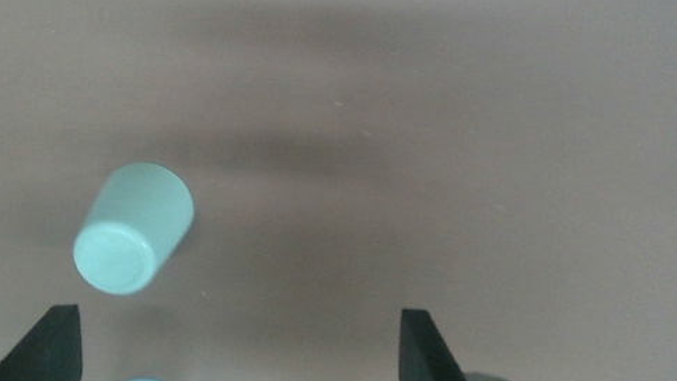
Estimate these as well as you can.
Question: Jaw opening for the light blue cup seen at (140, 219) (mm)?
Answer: Looks like 64 mm.

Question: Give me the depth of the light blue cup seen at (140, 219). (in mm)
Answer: Roughly 370 mm from the viewpoint.

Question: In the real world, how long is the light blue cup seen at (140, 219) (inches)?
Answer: around 3.9 in

